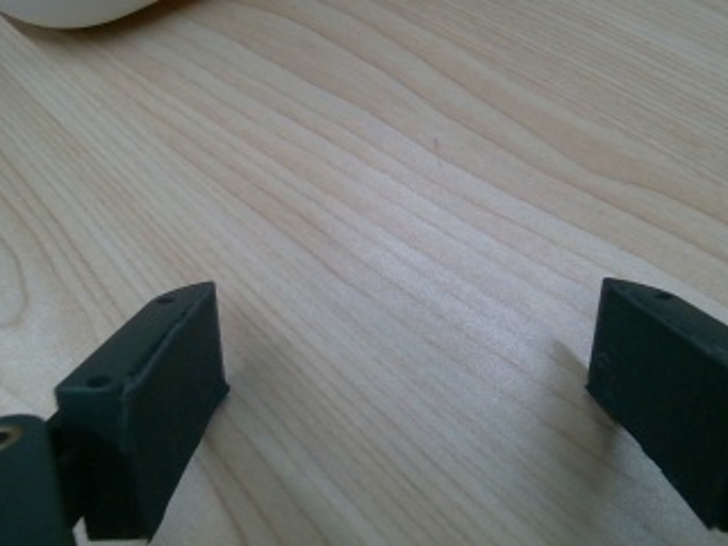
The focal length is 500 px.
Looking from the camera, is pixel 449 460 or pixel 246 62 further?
pixel 246 62

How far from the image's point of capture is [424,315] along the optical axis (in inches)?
4.44

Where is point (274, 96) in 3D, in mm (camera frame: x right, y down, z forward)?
(-27, -53, 147)

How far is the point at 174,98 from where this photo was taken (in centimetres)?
14.7

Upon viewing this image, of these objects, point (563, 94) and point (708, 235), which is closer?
point (708, 235)

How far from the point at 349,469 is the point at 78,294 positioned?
0.075 metres

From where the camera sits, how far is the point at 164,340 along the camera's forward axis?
0.226 feet

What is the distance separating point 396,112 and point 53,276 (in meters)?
0.100

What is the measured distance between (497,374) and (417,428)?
0.021 metres

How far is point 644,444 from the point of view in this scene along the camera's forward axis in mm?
77

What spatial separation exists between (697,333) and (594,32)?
0.427 feet

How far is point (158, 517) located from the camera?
0.210 feet

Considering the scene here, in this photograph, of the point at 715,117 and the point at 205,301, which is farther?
the point at 715,117

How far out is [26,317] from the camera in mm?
113

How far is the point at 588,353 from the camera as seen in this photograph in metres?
0.108

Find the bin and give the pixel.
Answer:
(64, 7)

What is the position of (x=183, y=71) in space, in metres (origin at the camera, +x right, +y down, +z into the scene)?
(-0.056, -0.063, 0.153)

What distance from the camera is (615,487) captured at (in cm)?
9.5
